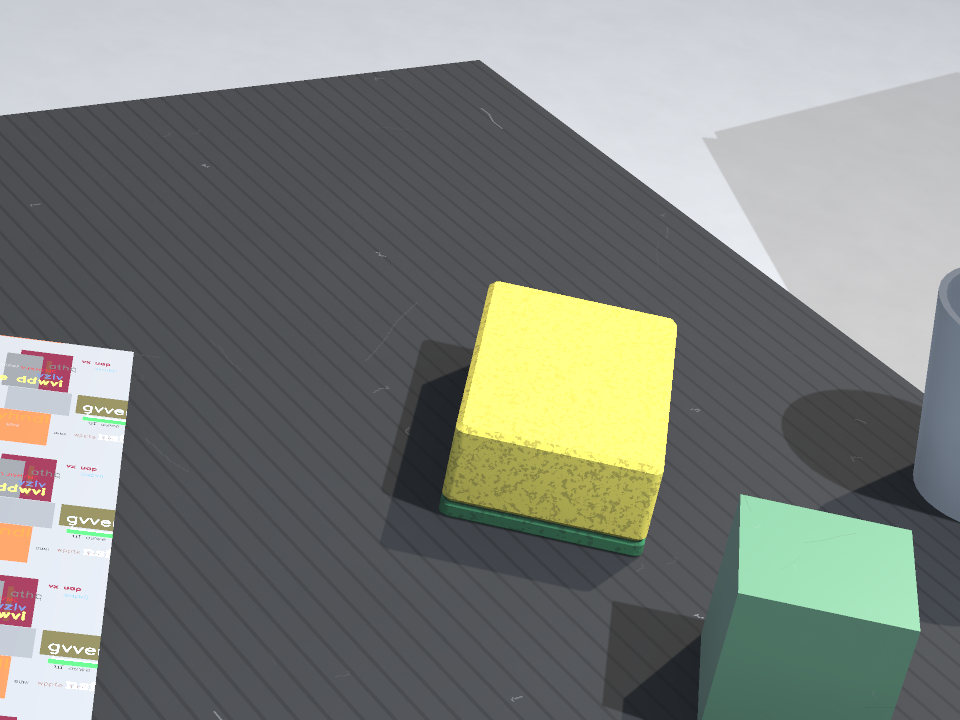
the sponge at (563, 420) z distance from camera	88.8 centimetres.
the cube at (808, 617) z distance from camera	78.1 centimetres.
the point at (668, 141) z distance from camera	299.3 centimetres.
